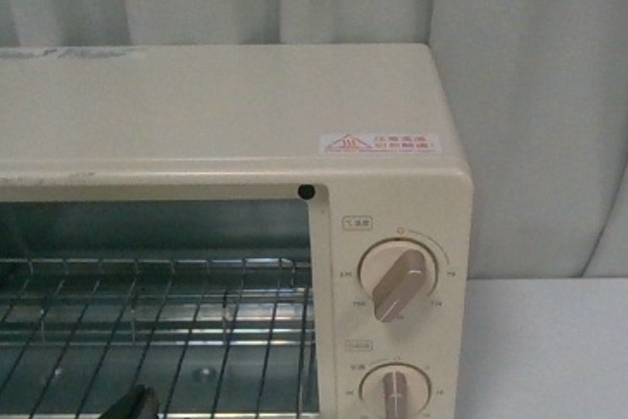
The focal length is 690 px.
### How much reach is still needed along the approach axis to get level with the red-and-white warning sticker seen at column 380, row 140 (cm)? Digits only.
22.1

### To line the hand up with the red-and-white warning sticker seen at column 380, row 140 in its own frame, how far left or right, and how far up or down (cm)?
0.4 right, 5.1 down

